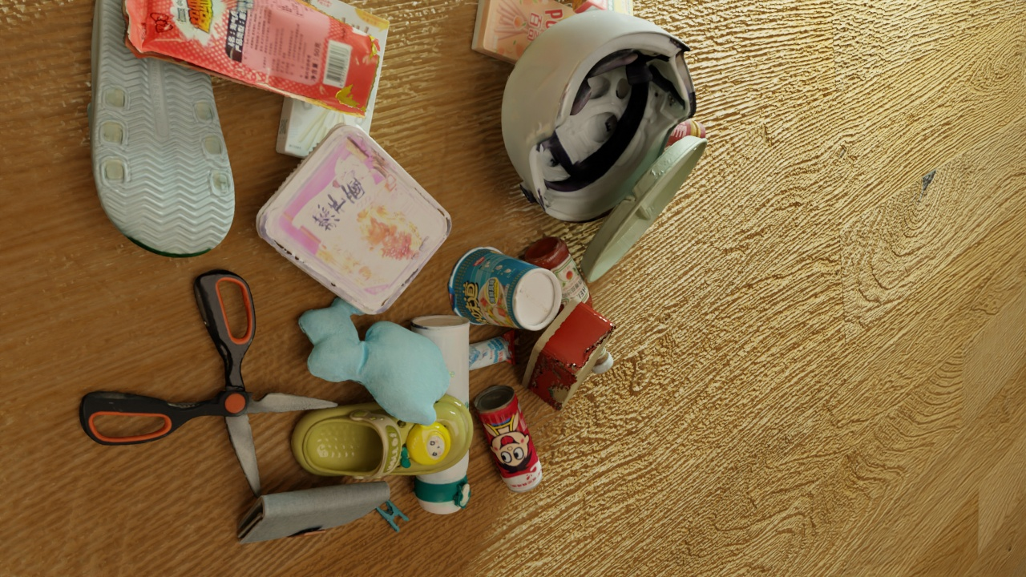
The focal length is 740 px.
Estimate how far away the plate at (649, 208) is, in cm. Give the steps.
Opposite edges: (699, 138), (584, 278)
Real span parallel to the image plane ≈ 22.9 cm
Span in the image = √((699 - 584)² + (278 - 138)²) = 181 px
Depth = focal length × real span / span in the image = 740 × 22.9 / 181 = 93.6 cm
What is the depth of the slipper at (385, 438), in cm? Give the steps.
Opposite edges: (291, 449), (473, 431)
Real span parallel to the image plane ≈ 19.0 cm
Span in the image = √((473 - 291)² + (449 - 431)²) = 183 px
Depth = focal length × real span / span in the image = 740 × 19.0 / 183 = 76.8 cm
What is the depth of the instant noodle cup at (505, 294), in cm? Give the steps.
Opposite edges: (447, 289), (561, 289)
Real span parallel to the image plane ≈ 13.2 cm
Span in the image = 561 - 447 = 114 px
Depth = focal length × real span / span in the image = 740 × 13.2 / 114 = 85.7 cm
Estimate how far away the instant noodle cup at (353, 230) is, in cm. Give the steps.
Opposite edges: (295, 168), (419, 274)
Real span parallel to the image plane ≈ 16.2 cm
Span in the image = √((419 - 295)² + (274 - 168)²) = 163 px
Depth = focal length × real span / span in the image = 740 × 16.2 / 163 = 73.5 cm
